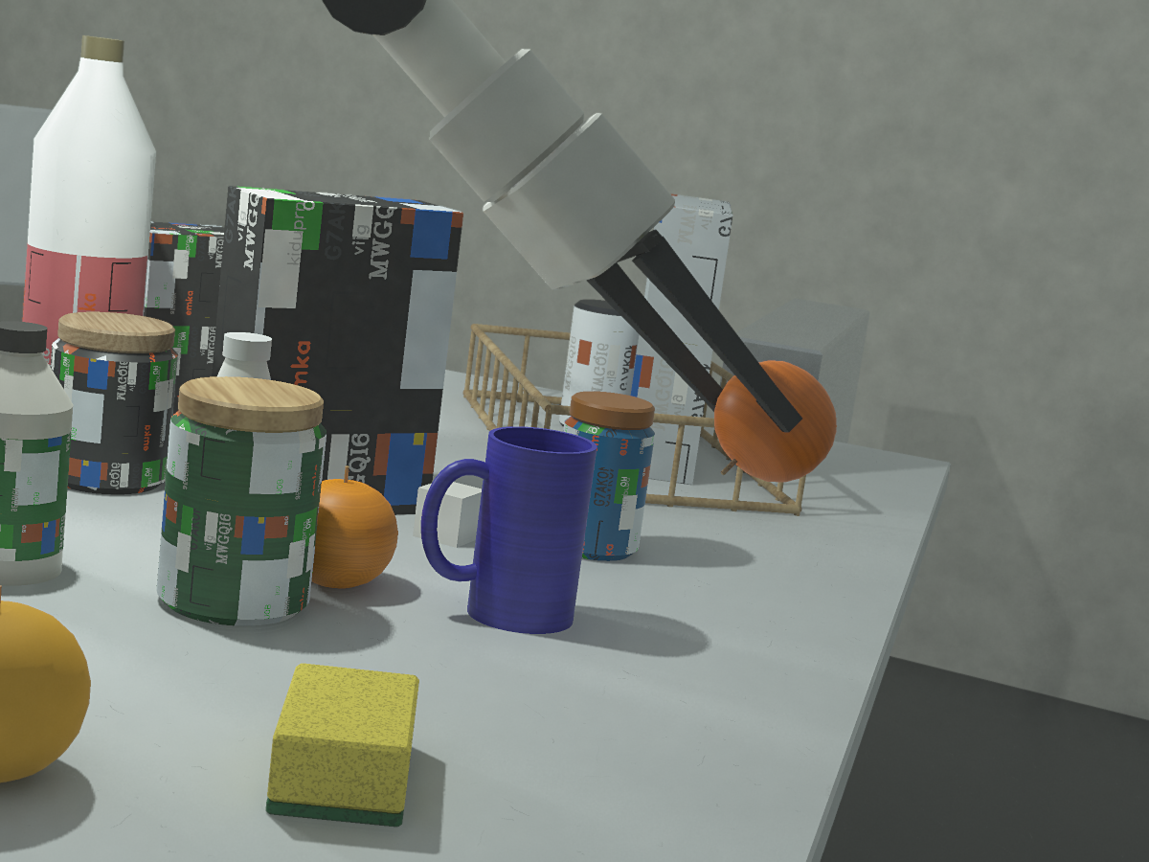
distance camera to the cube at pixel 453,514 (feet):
3.8
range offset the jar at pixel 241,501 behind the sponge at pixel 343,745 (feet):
0.7
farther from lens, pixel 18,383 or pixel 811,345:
pixel 811,345
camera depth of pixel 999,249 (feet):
10.0
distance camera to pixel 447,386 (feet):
5.7
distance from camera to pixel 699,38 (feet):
10.5
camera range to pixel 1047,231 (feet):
9.8
